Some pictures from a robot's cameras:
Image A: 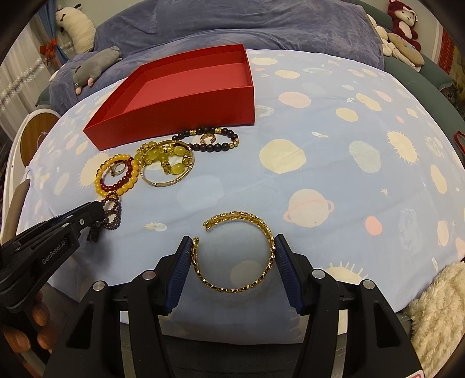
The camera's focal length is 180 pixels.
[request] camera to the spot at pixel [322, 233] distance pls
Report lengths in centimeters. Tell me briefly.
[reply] The spot at pixel [322, 233] sits about 12.8 centimetres away.
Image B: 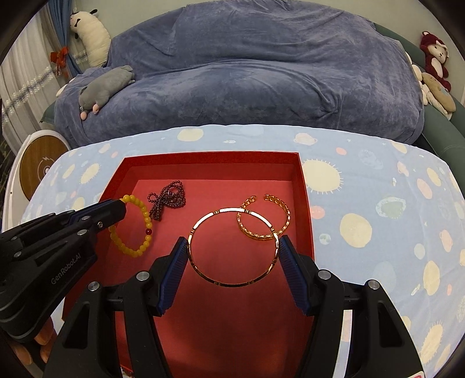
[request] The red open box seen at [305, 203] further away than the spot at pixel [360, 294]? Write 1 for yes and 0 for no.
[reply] 1
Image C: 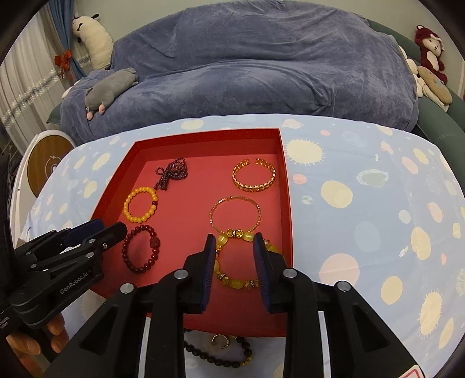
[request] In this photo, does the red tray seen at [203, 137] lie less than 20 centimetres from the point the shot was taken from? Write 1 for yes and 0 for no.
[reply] 0
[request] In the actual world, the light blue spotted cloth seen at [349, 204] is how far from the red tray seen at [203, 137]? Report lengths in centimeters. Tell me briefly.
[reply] That's roughly 22.5 centimetres.
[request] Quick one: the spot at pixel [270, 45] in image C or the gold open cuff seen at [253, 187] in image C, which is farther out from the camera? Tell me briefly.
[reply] the spot at pixel [270, 45] in image C
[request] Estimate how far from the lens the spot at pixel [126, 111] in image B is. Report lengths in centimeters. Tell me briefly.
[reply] It's about 69.6 centimetres away.
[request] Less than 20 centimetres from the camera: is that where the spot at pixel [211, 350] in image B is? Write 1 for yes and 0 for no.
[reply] 1
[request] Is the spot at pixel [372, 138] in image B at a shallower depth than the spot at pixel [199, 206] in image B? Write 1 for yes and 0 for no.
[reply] 0
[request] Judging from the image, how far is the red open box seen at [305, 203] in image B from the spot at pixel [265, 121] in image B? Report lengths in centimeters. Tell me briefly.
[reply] Straight line: 62.9 centimetres.
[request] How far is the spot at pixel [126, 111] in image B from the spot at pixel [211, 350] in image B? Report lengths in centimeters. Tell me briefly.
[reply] They're about 94.4 centimetres apart.
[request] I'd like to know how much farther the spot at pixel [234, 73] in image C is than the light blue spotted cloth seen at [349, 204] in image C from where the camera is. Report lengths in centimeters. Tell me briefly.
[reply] I'd say 49.4 centimetres.
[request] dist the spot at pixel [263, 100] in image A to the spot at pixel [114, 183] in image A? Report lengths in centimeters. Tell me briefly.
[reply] They're about 22.5 centimetres apart.
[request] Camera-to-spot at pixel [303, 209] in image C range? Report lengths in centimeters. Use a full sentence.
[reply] The spot at pixel [303, 209] in image C sits about 20.6 centimetres away.
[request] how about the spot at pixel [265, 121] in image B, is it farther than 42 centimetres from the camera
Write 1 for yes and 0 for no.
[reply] 1
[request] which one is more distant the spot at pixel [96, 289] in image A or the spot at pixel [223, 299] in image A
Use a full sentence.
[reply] The spot at pixel [223, 299] in image A is the farther one.
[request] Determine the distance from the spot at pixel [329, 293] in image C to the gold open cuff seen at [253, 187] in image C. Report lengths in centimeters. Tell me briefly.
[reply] I'd say 16.9 centimetres.
